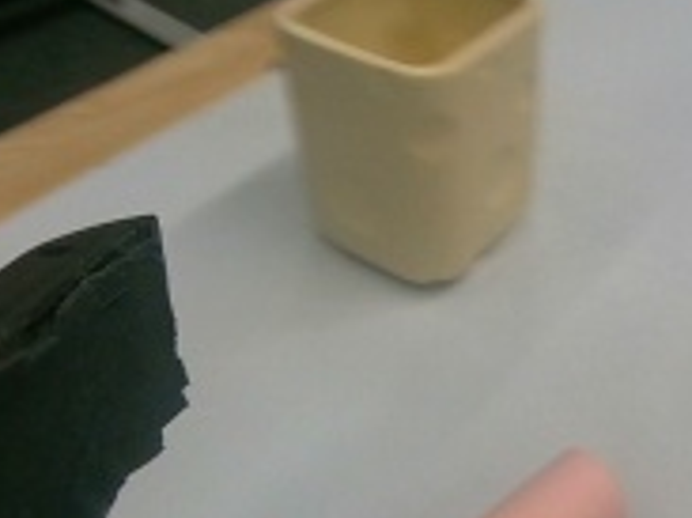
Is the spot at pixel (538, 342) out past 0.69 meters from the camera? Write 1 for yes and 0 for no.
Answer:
0
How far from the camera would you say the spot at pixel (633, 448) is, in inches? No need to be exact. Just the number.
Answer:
11
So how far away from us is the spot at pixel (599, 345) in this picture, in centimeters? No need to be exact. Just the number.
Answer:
32
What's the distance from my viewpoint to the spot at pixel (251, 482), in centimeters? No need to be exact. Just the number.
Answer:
30
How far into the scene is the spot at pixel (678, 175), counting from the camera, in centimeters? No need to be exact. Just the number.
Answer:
39
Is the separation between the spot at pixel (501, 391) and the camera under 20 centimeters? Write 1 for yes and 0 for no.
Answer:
0
